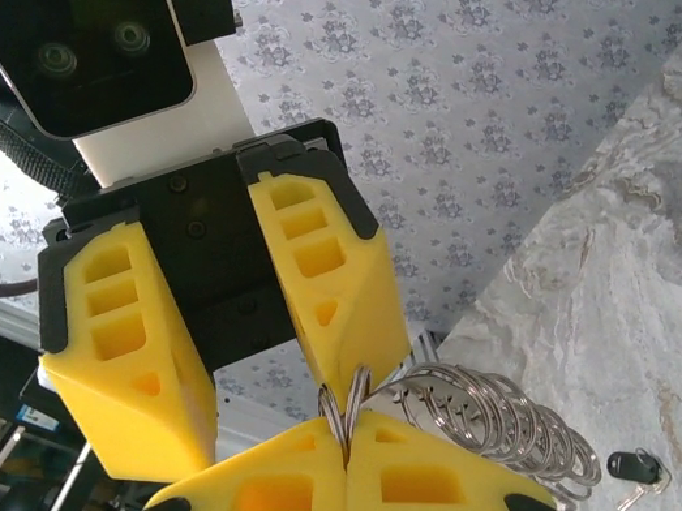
depth from camera for the key @ (633,467)
Measure in cm. Roughly is fine. Just the number. -> 42
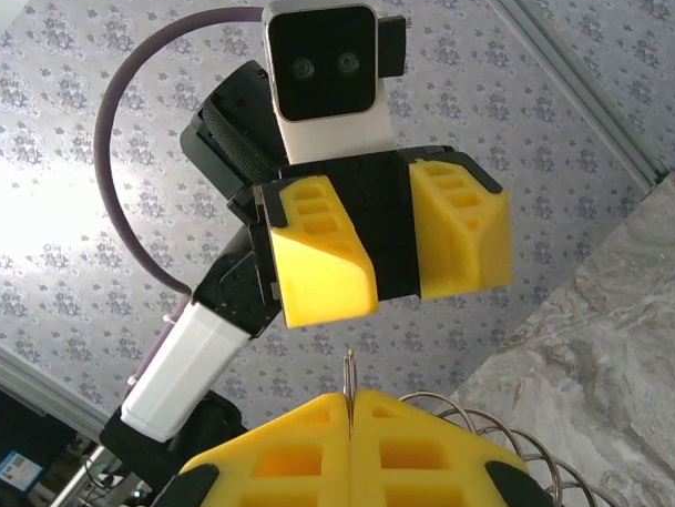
depth from camera for point (242,245)
Measure in cm. Roughly is fine. Just the number. -> 31
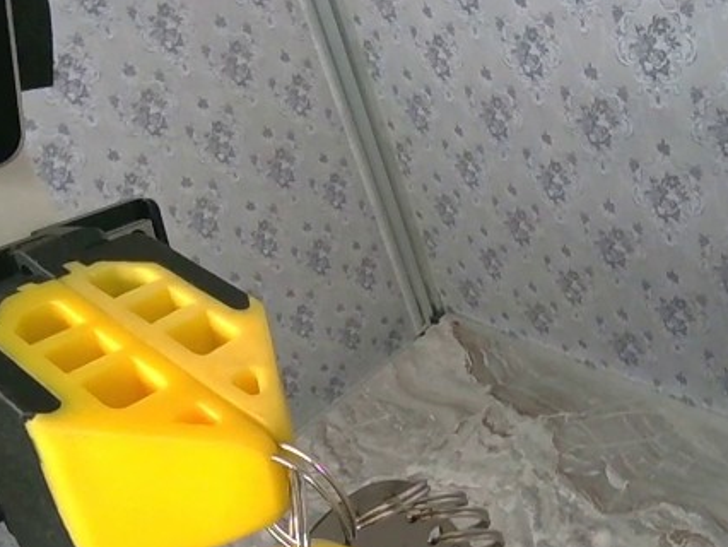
depth from camera for point (282,79)
Measure in cm. Roughly is fine. Just the number. -> 79
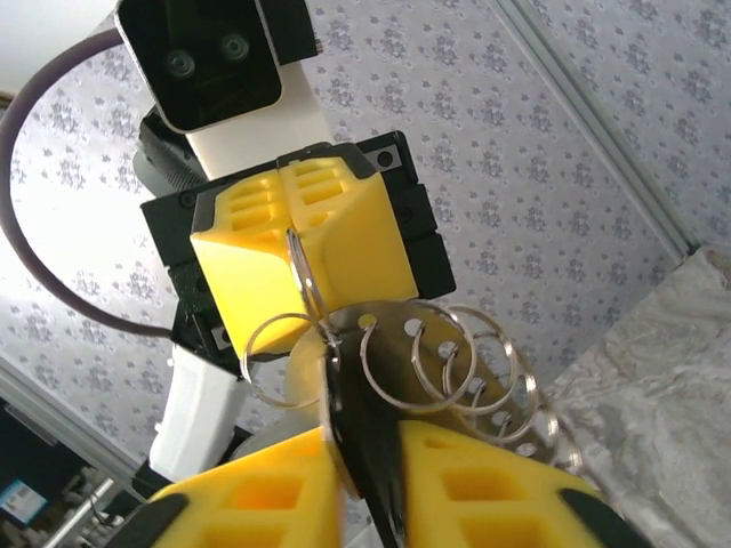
depth from camera for the key @ (356,451)
Measure in cm. Roughly is fine. Just the number. -> 8
